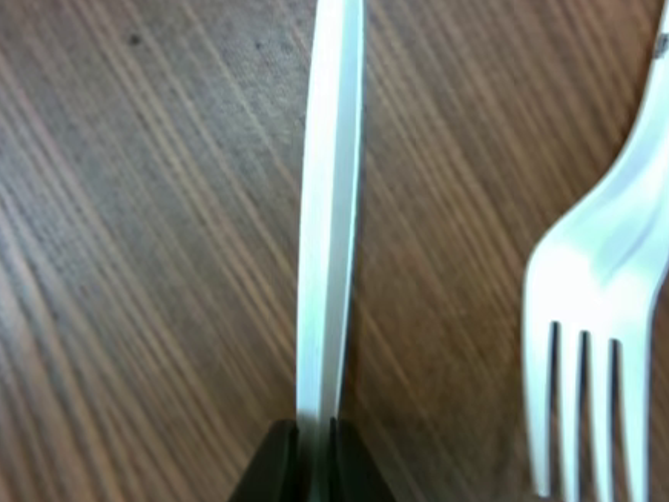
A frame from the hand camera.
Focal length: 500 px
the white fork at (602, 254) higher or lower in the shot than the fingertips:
Higher.
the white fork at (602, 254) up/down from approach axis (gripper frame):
0.031 m up.
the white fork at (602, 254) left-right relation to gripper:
Right.
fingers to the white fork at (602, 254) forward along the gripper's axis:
0.021 m.
